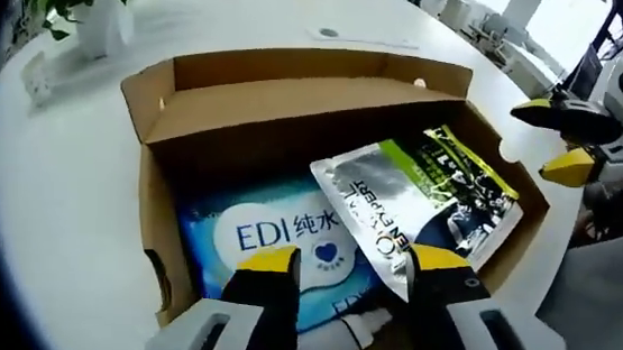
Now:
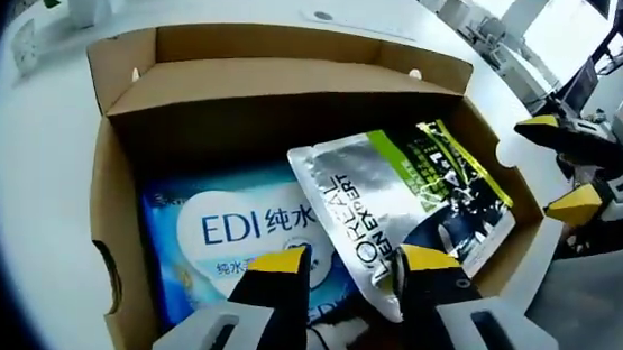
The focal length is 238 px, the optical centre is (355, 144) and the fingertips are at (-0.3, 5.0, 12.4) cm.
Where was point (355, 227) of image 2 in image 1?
[374, 224]
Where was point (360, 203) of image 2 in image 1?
[377, 204]
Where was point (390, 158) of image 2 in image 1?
[401, 164]
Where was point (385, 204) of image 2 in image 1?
[399, 205]
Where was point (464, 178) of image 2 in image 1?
[470, 177]
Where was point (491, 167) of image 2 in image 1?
[495, 164]
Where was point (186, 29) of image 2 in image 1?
[202, 58]
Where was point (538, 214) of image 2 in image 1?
[544, 204]
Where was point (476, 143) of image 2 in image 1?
[480, 142]
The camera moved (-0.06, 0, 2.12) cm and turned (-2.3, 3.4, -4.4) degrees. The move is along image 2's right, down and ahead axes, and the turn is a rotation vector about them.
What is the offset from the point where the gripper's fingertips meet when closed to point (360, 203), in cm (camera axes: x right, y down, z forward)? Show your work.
Same point in image 1: (377, 204)
Lens distortion: small
Without the rotation = (377, 204) rotated by (2.3, -3.4, 4.4) degrees = (358, 195)
Disparity in y = 195 − 203 = -8 px, too small to triangulate
Depth ≈ 13.7 cm
Right of the camera = (x − centre x) × depth ÷ focal length = (360 − 355) × 13.7 ÷ 238 = 0.3 cm
Down from the camera = (y − centre y) × depth ÷ focal length = (203 − 144) × 13.7 ÷ 238 = 3.4 cm
Offset = (right, down, depth) − fingertips = (0.3, 3.4, 13.7) − (-0.3, 5.0, 12.4) = (0.6, -1.6, 1.3) cm
Would the fingertips close on that exact spot? maybe
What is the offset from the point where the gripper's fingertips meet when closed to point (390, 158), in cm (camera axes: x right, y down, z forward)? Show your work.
Same point in image 1: (401, 164)
Lens distortion: small
Without the rotation = (401, 164) rotated by (2.3, -3.4, 4.4) degrees = (385, 157)
Disparity in x = 385 − 390 = -5 px, too small to triangulate
Depth ≈ 16.9 cm
Right of the camera = (x − centre x) × depth ÷ focal length = (390 − 355) × 16.9 ÷ 238 = 2.5 cm
Down from the camera = (y − centre y) × depth ÷ focal length = (158 − 144) × 16.9 ÷ 238 = 1.0 cm
Offset = (right, down, depth) − fingertips = (2.5, 1.0, 16.9) − (-0.3, 5.0, 12.4) = (2.8, -4.0, 4.5) cm
Would the fingertips close on that exact spot? no
